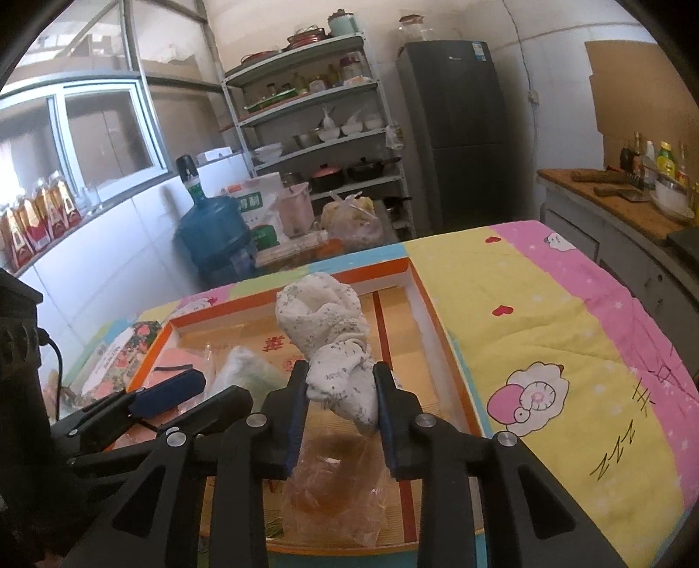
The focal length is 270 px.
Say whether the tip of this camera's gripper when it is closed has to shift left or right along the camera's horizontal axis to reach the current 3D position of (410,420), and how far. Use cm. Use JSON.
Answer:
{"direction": "right", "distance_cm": 2.0}

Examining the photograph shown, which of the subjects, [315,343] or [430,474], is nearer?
[430,474]

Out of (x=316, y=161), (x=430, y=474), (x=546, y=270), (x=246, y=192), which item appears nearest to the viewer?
(x=430, y=474)

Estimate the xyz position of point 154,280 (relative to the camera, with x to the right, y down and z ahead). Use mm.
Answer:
(-635, -64, 744)

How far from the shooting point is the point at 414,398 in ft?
0.301

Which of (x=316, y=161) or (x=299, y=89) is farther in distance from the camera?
(x=316, y=161)

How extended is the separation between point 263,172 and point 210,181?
25.09 inches

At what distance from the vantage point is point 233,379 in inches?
5.66

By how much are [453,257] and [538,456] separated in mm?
236

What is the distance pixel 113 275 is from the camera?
22.40 inches

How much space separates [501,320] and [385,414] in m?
0.159

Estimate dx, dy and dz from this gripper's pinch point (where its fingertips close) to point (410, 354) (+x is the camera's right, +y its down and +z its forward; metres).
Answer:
(0.049, 0.005, 0.066)

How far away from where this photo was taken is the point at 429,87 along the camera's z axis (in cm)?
114.6

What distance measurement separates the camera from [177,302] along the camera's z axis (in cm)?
41.8

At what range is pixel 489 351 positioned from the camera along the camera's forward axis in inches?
6.87

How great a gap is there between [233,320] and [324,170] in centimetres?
177.0

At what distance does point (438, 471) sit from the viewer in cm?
5.5

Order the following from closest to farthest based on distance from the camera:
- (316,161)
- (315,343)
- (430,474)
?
(430,474) → (315,343) → (316,161)

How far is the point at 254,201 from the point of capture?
115.7 centimetres

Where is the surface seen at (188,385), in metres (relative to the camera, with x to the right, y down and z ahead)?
(-0.103, 0.057, 0.152)

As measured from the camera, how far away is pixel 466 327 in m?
0.202

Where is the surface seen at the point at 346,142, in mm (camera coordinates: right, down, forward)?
(17, -1161, 1761)

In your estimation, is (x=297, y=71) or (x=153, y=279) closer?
(x=153, y=279)

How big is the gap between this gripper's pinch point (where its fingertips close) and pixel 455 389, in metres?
0.066

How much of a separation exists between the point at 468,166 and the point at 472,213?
0.321 metres

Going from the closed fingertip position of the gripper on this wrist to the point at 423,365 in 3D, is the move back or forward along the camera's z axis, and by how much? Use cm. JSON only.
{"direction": "forward", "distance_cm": 5.4}

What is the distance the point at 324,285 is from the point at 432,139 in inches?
64.24
